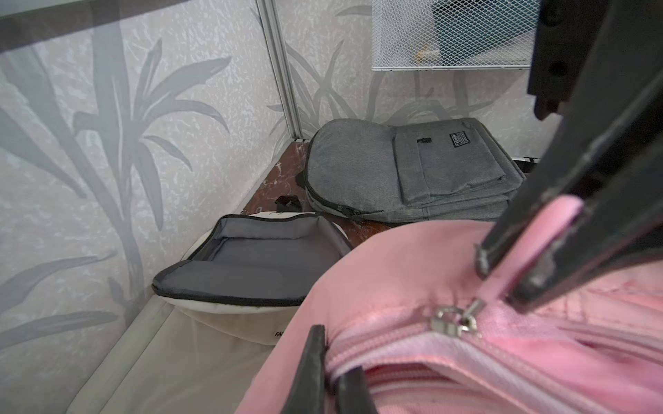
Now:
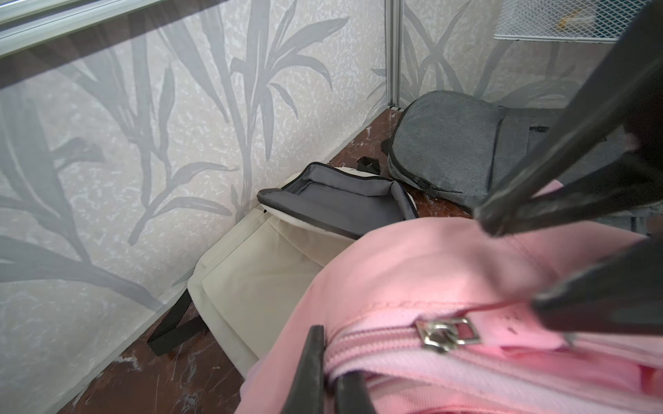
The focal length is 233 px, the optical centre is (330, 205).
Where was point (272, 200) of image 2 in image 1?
[175, 286]
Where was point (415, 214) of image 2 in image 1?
[348, 244]
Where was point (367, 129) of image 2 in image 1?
[277, 166]
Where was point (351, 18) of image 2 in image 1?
[234, 58]
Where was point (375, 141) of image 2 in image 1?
[289, 176]
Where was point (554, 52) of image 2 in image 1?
[416, 78]
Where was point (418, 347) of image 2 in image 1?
moved
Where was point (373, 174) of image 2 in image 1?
[295, 212]
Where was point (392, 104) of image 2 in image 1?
[295, 136]
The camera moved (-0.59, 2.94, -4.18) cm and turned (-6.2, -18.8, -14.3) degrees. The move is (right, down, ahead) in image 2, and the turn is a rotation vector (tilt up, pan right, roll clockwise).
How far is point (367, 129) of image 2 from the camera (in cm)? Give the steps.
Match in image 1: (277, 166)
Lens distortion: small
Corrected for the turn = (277, 166) rotated by (6.2, 18.8, 14.3) degrees = (368, 138)
Parallax in y = 138 − 129 = 9 px, too small to triangulate
Estimated depth ≈ 67.0 cm
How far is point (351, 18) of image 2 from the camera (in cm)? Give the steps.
Match in image 1: (234, 58)
Lens distortion: small, but non-square pixels can throw off triangulation
Estimated depth ≈ 54.5 cm
